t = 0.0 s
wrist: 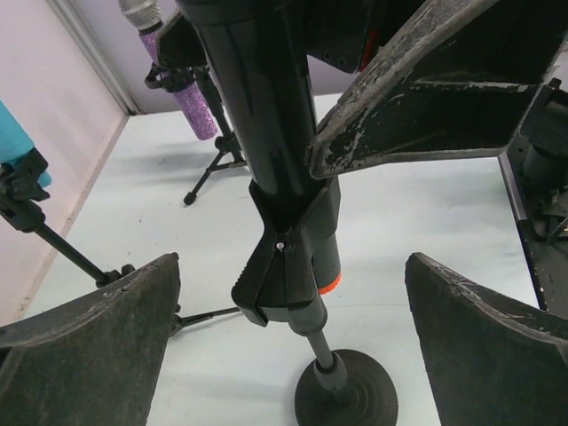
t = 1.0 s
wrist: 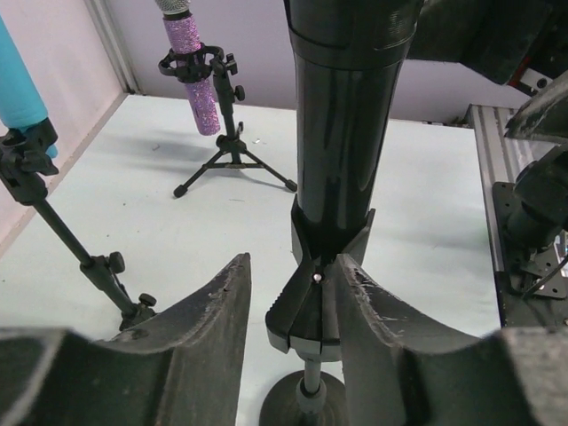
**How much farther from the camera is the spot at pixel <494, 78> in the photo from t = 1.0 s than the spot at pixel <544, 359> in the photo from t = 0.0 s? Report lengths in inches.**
7.0

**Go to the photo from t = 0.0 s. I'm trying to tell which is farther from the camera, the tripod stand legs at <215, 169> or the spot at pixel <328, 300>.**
tripod stand legs at <215, 169>

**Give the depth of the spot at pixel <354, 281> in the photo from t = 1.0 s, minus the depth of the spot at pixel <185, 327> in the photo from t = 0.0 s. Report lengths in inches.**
-15.2

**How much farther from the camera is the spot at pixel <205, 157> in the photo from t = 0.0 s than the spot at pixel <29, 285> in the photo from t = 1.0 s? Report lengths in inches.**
6.5

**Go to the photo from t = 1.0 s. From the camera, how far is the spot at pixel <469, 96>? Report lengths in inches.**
28.5

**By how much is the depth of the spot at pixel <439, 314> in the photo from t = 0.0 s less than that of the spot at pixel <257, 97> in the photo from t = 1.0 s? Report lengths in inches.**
28.1

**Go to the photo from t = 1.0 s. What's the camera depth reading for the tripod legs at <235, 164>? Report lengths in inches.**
25.3

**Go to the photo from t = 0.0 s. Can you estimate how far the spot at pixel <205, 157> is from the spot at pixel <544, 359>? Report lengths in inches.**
26.7

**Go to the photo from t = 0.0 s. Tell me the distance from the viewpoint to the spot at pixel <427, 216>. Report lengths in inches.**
20.6

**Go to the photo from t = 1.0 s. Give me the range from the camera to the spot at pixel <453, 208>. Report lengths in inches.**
23.1

